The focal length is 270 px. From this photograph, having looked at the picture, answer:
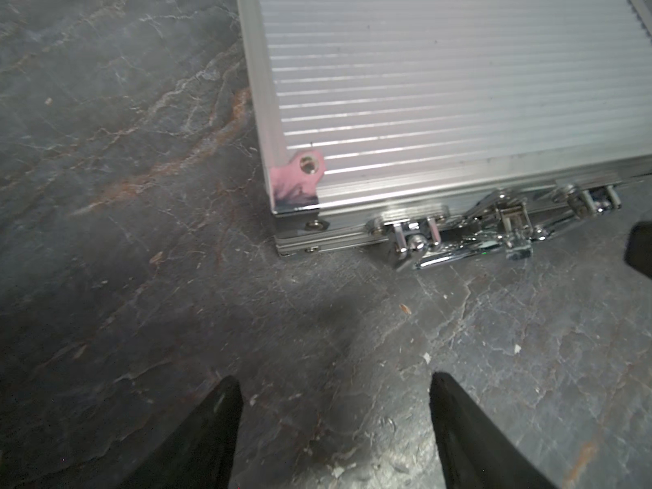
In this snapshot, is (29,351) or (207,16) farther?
(207,16)

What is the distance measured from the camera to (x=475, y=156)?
4.20 inches

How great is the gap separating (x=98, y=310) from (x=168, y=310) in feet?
0.099

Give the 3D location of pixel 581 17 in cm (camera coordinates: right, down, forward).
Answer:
(13.6, -11.3, 13.8)

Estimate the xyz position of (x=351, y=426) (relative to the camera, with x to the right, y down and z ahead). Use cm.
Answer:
(1.2, 7.9, 12.9)

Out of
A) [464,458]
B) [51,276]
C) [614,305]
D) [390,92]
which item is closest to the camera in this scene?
[464,458]

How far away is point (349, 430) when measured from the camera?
128 mm

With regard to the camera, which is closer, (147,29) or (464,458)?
(464,458)

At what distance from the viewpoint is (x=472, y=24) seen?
0.126 meters

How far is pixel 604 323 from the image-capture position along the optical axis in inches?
6.22

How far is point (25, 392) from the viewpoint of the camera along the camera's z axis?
0.119 metres

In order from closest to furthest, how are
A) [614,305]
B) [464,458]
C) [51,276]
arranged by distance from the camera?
[464,458]
[51,276]
[614,305]

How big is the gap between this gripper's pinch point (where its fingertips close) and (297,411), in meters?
0.043

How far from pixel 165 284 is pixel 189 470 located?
0.089m

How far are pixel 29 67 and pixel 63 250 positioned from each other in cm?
10.4

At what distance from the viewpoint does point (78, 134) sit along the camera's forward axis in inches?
5.85

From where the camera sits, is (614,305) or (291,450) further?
(614,305)

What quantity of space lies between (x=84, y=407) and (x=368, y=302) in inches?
5.19

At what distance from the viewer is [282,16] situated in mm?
112

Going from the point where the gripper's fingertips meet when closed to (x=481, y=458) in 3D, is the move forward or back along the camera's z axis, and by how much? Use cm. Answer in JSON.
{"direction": "back", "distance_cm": 3.2}

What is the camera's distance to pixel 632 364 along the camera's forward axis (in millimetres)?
154

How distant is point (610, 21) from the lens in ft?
0.460

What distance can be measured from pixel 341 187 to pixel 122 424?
0.131 meters

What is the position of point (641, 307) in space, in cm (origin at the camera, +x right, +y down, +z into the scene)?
(19.5, 3.6, 16.4)

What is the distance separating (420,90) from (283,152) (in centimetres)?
6.4

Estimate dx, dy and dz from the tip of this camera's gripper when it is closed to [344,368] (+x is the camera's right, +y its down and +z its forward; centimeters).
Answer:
(0.6, 0.9, 3.8)

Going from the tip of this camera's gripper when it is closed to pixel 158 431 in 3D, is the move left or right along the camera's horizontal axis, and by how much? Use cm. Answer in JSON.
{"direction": "left", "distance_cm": 7.5}
